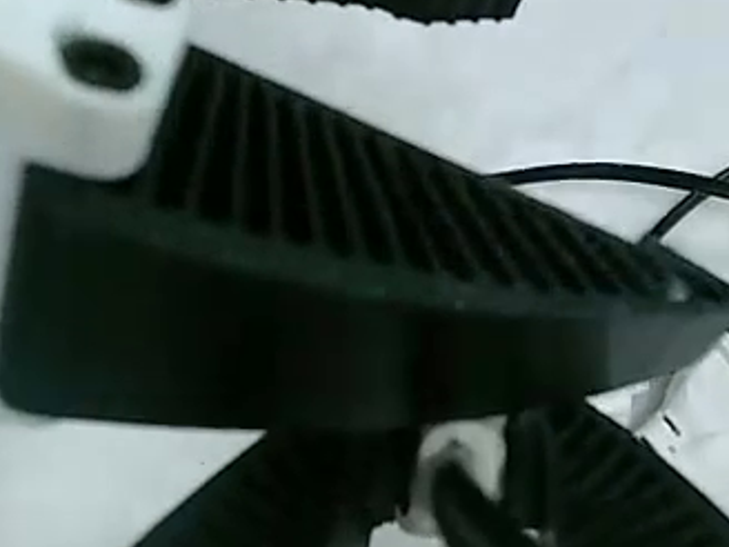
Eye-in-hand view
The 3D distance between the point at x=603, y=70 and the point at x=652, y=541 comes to 0.25 m.
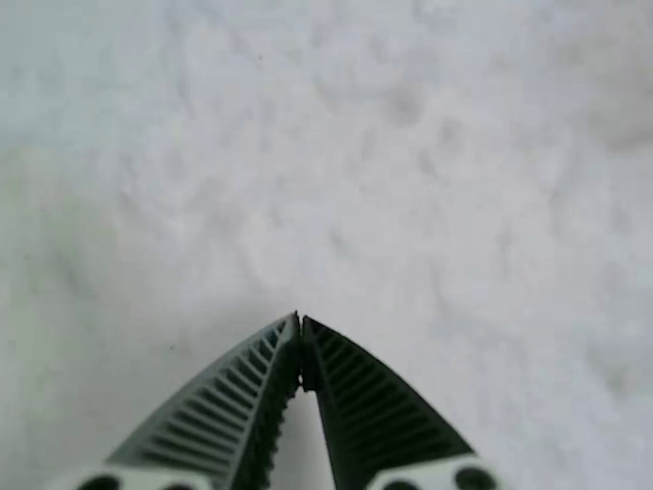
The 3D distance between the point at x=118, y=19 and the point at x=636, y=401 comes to 0.18 m.
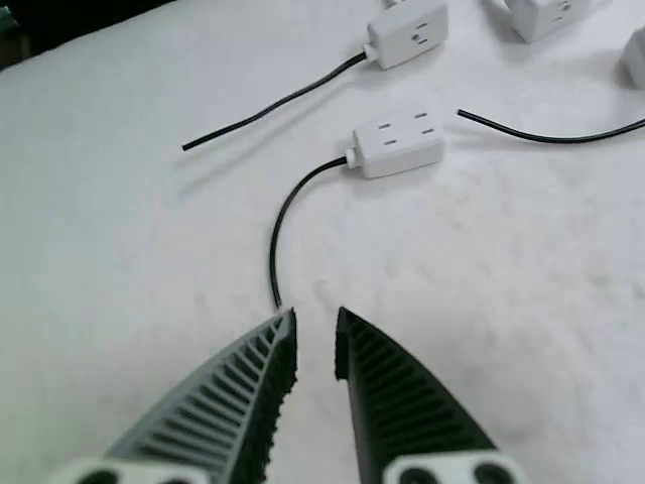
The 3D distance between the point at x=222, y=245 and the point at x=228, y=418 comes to 0.17 m.
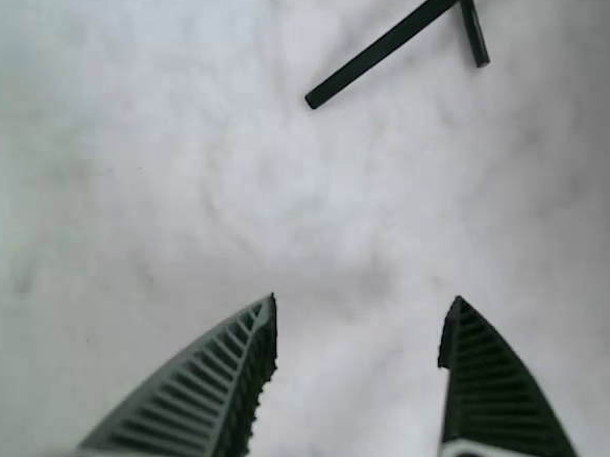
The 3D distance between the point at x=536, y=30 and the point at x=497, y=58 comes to 0.01 m.
